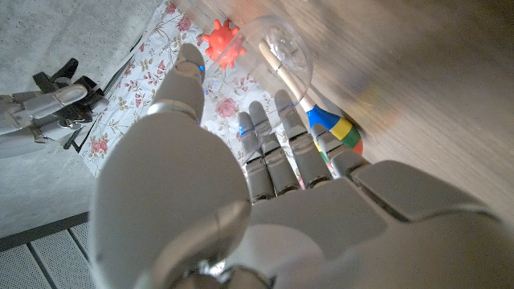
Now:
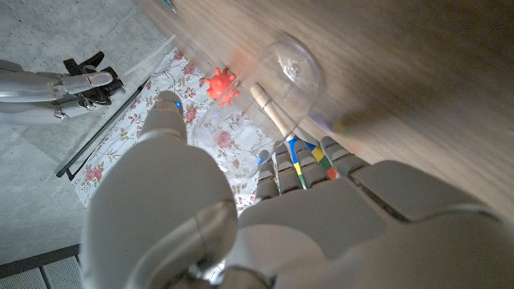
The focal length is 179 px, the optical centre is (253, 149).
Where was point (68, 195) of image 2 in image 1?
[79, 166]
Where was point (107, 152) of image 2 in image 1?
[108, 123]
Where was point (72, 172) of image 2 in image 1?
[78, 144]
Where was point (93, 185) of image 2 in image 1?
[100, 156]
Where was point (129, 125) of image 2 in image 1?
[127, 93]
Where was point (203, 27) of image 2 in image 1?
out of view
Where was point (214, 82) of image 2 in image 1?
[214, 39]
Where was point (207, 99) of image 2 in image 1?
[207, 61]
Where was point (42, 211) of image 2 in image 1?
[58, 181]
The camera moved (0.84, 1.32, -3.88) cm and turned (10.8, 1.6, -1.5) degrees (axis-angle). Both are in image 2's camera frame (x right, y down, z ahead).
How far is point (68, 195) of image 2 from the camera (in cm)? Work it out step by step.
In image 1: (79, 166)
Lens distortion: small
With the camera's turn undone = (79, 166) rotated by (-10.8, -1.6, 1.5) degrees = (62, 197)
Shift in x = 62 - 68 = -6 px, too small to triangulate
Depth by eye ≈ 107.3 cm
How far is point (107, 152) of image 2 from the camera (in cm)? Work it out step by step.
In image 1: (108, 123)
Lens distortion: small
With the camera's turn undone = (108, 123) rotated by (-10.8, -1.6, 1.5) degrees = (102, 153)
Shift in x = 102 - 107 = -5 px, too small to triangulate
Depth by eye ≈ 88.0 cm
